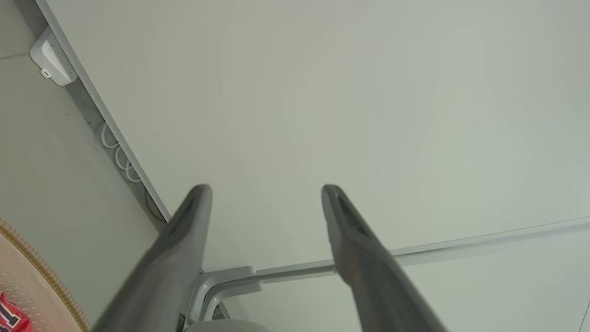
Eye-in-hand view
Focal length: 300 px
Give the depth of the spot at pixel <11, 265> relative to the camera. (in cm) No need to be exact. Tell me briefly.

The distance from the camera to the spot at pixel <11, 265> is 34 centimetres.

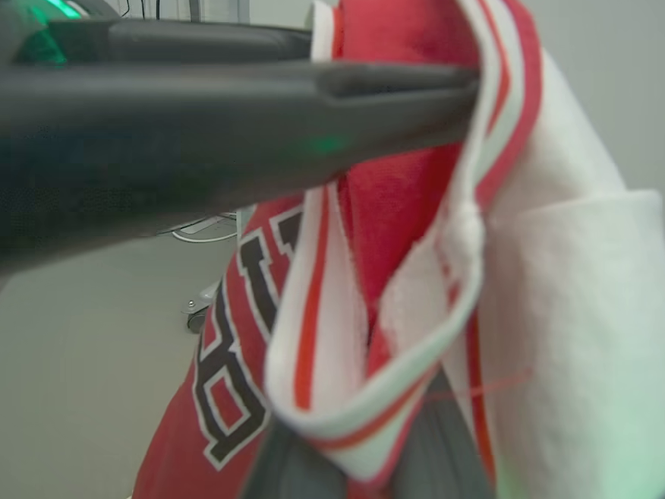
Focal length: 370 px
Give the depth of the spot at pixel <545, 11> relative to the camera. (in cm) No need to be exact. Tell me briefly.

The distance from the camera to the spot at pixel <545, 11> is 40 centimetres.

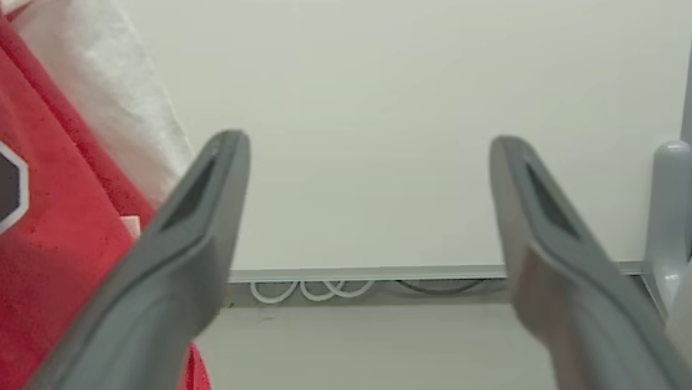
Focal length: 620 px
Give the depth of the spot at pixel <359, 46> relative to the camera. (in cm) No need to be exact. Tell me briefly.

The distance from the camera to the spot at pixel <359, 46> is 63 centimetres.

